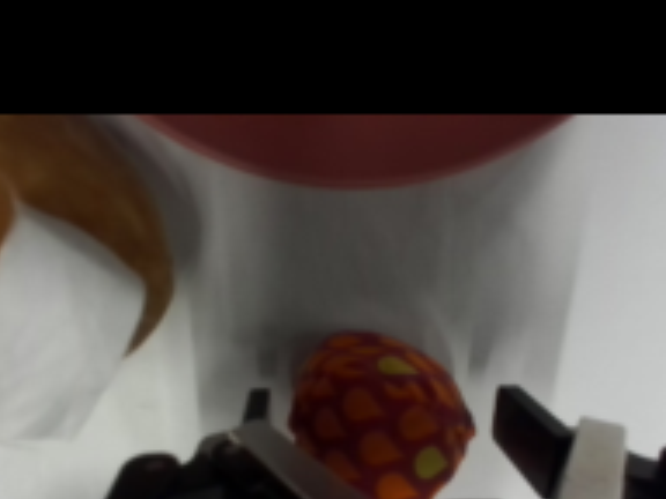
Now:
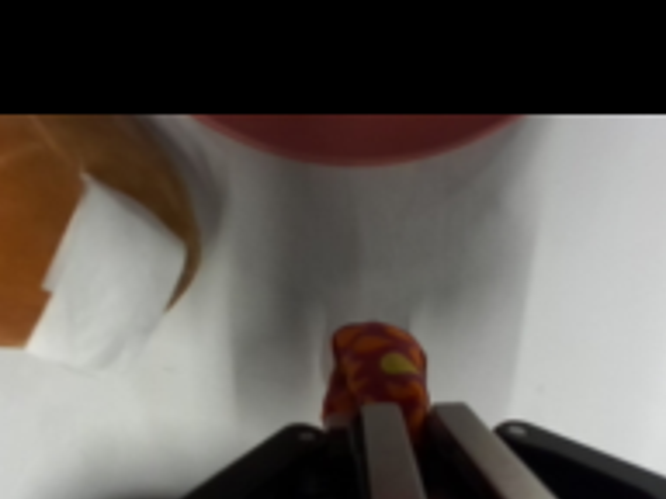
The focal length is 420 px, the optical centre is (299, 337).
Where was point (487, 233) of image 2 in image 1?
[499, 258]
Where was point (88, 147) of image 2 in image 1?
[26, 165]
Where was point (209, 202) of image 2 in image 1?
[189, 225]
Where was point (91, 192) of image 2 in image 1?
[20, 223]
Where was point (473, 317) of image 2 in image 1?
[484, 349]
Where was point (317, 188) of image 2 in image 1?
[310, 209]
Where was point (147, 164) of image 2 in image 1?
[105, 185]
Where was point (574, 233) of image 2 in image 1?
[595, 258]
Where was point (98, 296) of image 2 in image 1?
[30, 354]
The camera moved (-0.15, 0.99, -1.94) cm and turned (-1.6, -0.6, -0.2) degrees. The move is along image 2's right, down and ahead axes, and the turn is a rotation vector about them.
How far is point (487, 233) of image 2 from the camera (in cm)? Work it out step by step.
Match in image 1: (499, 258)
Lens distortion: small
Without the rotation = (499, 258) rotated by (1.6, 0.6, 0.2) degrees = (506, 246)
Parallax in x = 506 - 487 = 19 px
Pixels from centre = 506 - 299 = 207 px
Depth = (focal length * move right - pixels from centre * move ahead) / parallax = (420 * (-0.15) - 207 * (-1.94)) / 19 = (-63 - (-401.58)) / 19 = 338.58 / 19 = 17.8 cm
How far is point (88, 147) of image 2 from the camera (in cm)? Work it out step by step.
Match in image 1: (26, 165)
Lens distortion: small
Without the rotation = (26, 165) rotated by (1.6, 0.6, 0.2) degrees = (30, 151)
Parallax in x = 30 - 88 = -58 px
Pixels from centre = 30 - 299 = -269 px
Depth = (focal length * move right - pixels from centre * move ahead) / parallax = (420 * (-0.15) - (-269) * (-1.94)) / (-58) = (-63 - 521.86) / (-58) = -584.86 / (-58) = 10.1 cm
